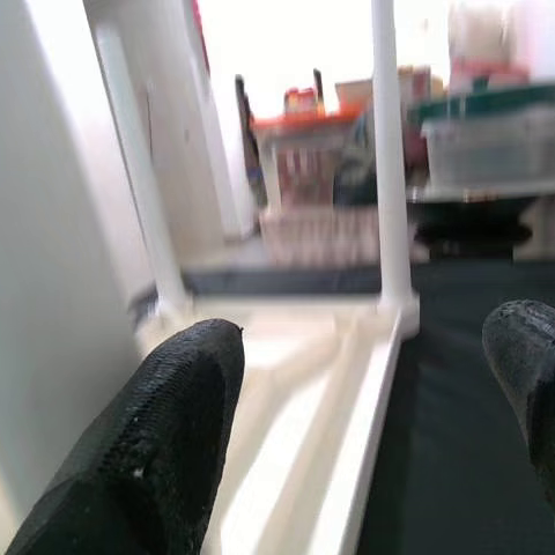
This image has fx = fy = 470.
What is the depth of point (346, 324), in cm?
61.0
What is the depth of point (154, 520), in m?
0.063
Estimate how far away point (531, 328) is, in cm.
8.5
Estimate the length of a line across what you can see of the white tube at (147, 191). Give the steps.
Physical span ≈ 38.4 cm
Endpoints: (109, 27), (175, 312)
Span in pixels = √((175 - 109)² + (312 - 27)²) = 293 px
